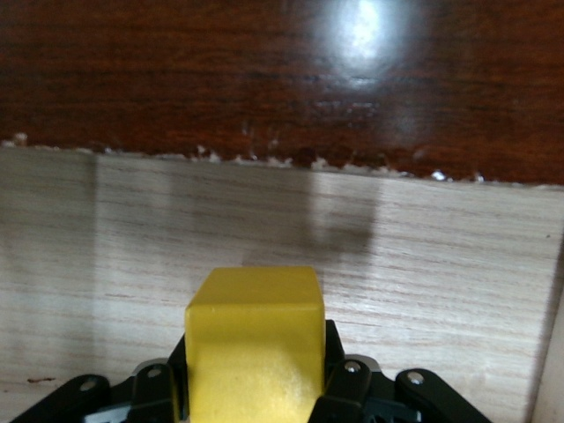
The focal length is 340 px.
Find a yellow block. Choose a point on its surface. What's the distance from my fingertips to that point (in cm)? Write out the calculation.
Where the fingertips would meet: pixel (261, 337), depth ≈ 16.4 cm
Yellow block: pixel (256, 319), depth ≈ 12.2 cm
Ahead = object depth - fingertip depth = 12.2 - 16.4 = -4.2 cm
Right of the fingertips ≈ 0.1 cm
Down from the fingertips ≈ -2.2 cm
Straight-line distance = √(ahead² + right² + down²) = √((-4.2)² + 0.1² + (-2.2)²) = 4.7 cm
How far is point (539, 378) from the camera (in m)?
0.177
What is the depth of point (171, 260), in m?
0.173
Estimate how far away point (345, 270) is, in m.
0.172
